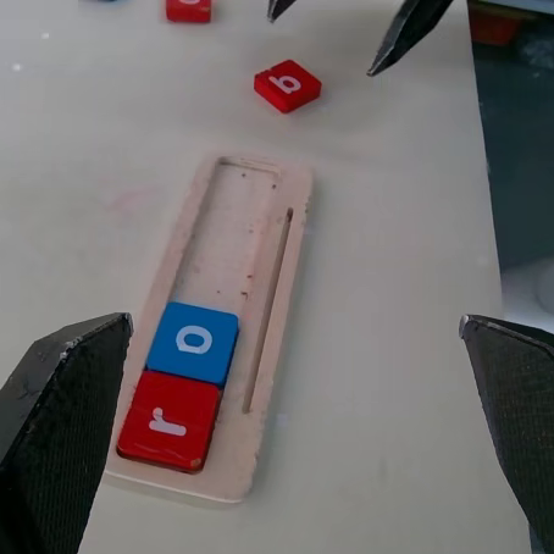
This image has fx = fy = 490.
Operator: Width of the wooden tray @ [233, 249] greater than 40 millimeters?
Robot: Yes.
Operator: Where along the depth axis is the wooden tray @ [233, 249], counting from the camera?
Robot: The depth is 8.7 inches.
